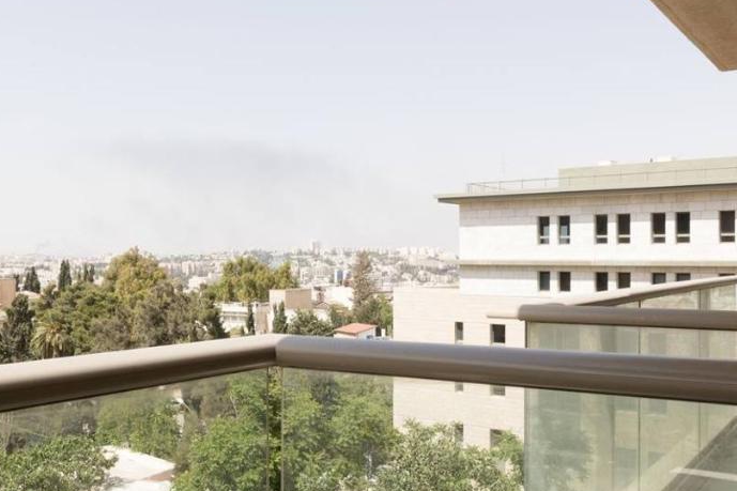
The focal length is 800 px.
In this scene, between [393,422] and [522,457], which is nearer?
[393,422]

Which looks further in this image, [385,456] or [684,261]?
[684,261]

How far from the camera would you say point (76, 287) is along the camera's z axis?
4901cm

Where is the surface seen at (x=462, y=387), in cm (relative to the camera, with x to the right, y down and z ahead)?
(17, 26, 143)

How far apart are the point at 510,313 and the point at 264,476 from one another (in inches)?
58.1

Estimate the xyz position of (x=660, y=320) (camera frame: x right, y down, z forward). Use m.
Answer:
(0.93, 0.24, 2.51)

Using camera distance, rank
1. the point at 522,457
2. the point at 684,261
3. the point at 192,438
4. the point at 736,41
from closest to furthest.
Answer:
the point at 192,438, the point at 522,457, the point at 736,41, the point at 684,261

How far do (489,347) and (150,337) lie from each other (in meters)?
45.7

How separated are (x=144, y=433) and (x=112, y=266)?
51.2 meters

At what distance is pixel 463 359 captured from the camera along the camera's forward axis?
1.38 meters

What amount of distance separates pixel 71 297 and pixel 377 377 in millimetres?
49659

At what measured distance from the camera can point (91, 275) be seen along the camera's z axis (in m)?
52.8

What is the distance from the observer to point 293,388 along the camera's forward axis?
1.60m

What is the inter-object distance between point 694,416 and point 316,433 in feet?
2.49

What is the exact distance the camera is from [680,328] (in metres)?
2.54

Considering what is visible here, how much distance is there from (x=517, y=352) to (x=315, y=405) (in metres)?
0.46

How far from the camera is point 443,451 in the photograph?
1.54m

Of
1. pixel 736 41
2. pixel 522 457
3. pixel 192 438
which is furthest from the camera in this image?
pixel 736 41

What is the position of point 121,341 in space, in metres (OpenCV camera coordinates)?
(-14.06, 5.51, 45.56)

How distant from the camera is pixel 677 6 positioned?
4806 mm

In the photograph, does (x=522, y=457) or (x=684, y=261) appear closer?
(x=522, y=457)

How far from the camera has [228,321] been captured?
53.8 m

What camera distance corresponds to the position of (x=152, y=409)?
4.42 feet
